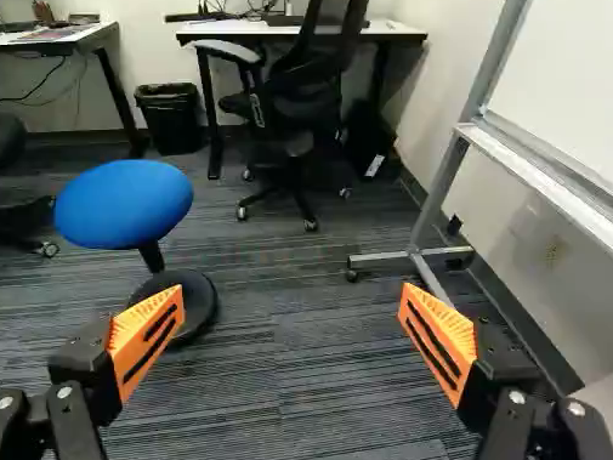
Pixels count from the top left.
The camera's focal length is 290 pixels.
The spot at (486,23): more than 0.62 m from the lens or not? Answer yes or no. yes
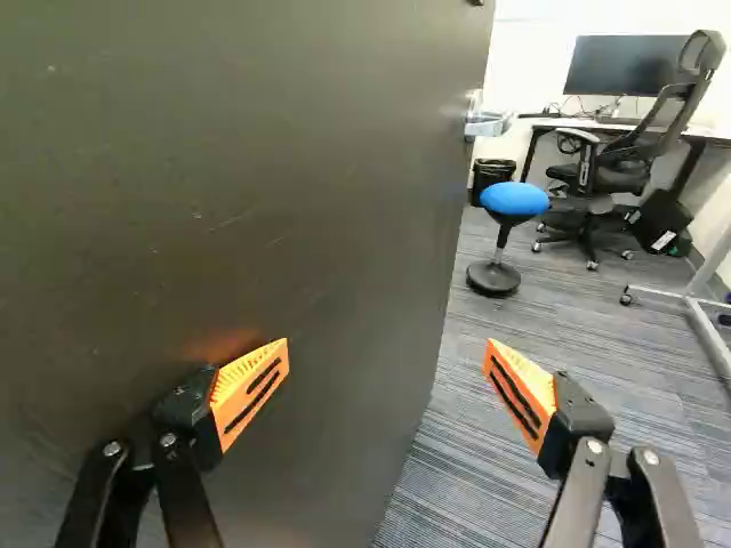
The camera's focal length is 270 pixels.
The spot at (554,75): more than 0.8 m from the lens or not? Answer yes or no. yes
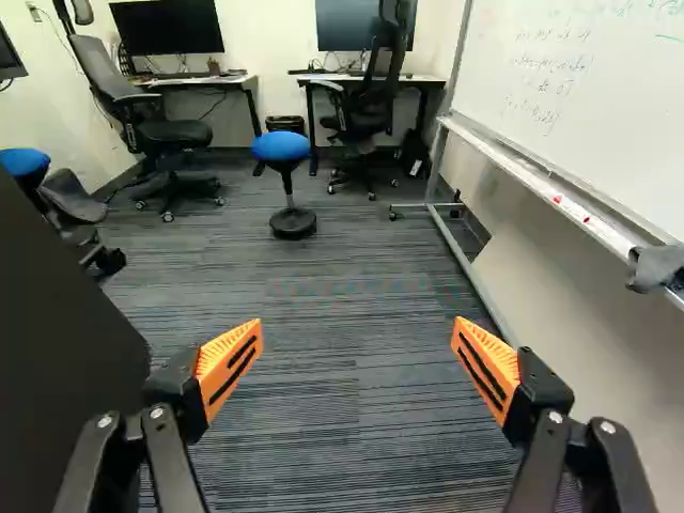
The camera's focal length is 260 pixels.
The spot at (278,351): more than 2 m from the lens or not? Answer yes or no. no
